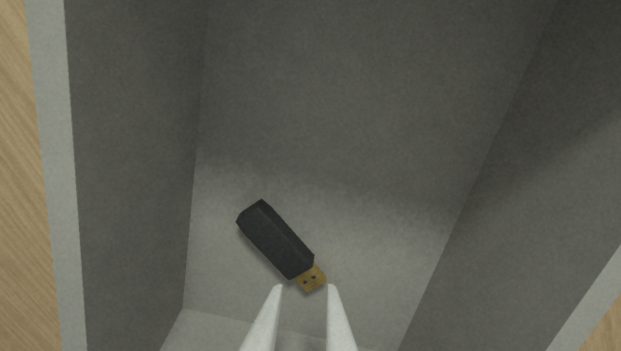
depth at the bin near x=376, y=148 - 16.3 cm.
greater camera distance (pixel x=501, y=3, the plug near x=280, y=245) - The plug near x=280, y=245.
pixel x=385, y=189 depth - 17.1 cm.
